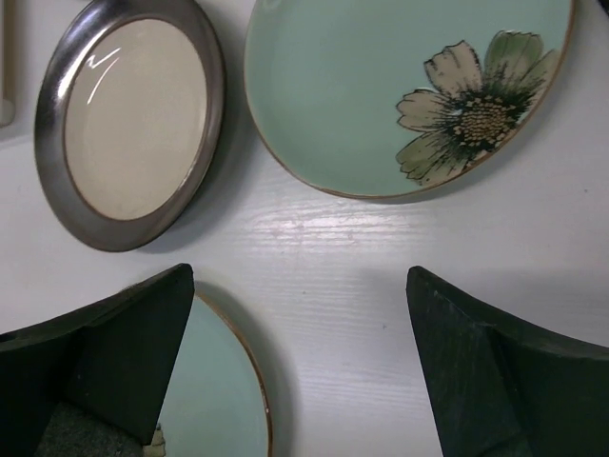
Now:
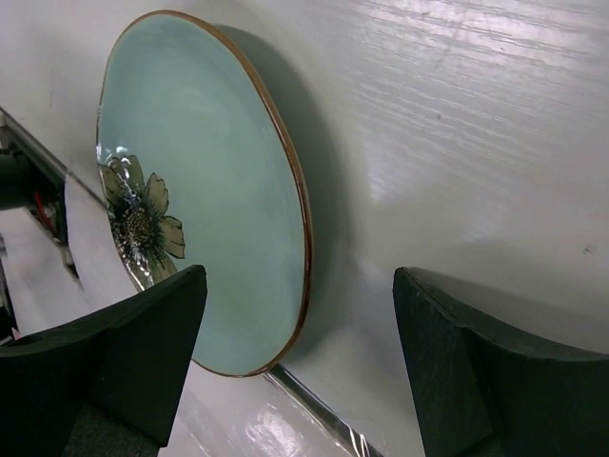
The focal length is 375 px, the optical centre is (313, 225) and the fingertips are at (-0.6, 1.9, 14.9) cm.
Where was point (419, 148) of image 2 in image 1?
[301, 309]
